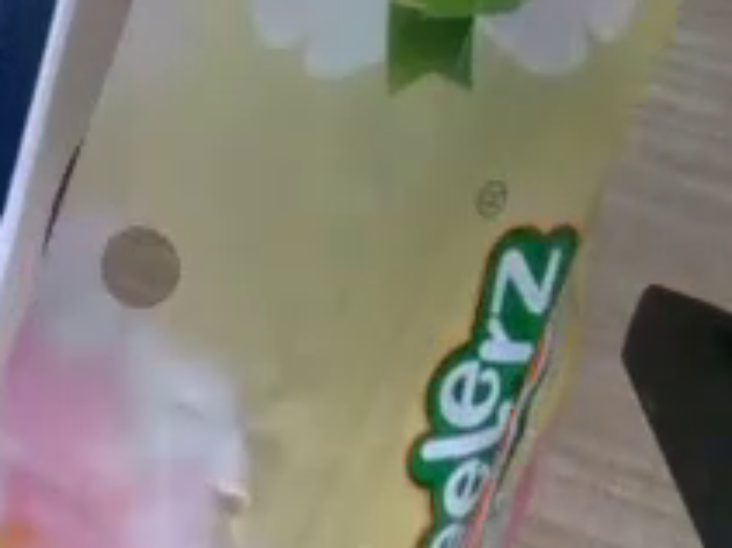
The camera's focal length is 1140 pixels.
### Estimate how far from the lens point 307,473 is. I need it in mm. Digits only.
127

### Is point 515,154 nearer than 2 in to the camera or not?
no

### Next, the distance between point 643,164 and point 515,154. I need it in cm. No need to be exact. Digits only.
17

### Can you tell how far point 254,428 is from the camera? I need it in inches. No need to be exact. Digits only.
5

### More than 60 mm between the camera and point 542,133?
yes

